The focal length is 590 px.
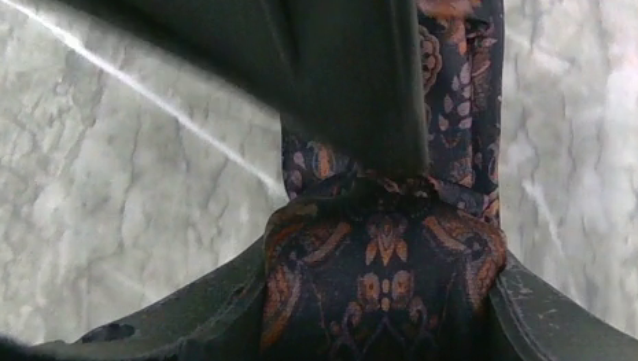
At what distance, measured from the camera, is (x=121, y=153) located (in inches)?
6.85

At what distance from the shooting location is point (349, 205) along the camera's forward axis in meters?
0.111

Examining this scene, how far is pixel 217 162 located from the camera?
0.552 ft

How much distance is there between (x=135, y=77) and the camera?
0.179m

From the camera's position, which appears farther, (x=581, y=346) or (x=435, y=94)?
(x=435, y=94)

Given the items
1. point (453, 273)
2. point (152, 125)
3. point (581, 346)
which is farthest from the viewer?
point (152, 125)

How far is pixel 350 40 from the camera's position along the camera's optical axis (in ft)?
0.283

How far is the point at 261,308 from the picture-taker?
0.099 meters

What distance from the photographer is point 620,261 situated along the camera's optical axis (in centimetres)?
14.3

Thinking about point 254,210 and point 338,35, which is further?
point 254,210

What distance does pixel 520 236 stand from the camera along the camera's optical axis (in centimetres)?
14.9

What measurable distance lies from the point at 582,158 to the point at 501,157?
22mm

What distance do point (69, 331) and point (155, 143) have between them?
0.173ft

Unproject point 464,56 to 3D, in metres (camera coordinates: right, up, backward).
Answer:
(0.028, 0.024, -0.111)

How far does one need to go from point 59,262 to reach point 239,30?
0.106 metres

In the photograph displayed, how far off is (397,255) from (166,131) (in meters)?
0.093

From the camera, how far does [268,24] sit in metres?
0.088

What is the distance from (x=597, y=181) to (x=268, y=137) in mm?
90

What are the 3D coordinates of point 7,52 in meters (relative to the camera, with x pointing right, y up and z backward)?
(-0.090, 0.038, -0.188)

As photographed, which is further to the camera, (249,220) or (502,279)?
(249,220)

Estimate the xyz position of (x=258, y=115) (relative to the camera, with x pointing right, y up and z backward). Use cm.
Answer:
(-1.6, 1.8, -17.0)

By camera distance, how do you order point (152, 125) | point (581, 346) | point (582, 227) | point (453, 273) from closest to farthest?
point (581, 346)
point (453, 273)
point (582, 227)
point (152, 125)

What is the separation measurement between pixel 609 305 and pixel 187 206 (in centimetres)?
11.3
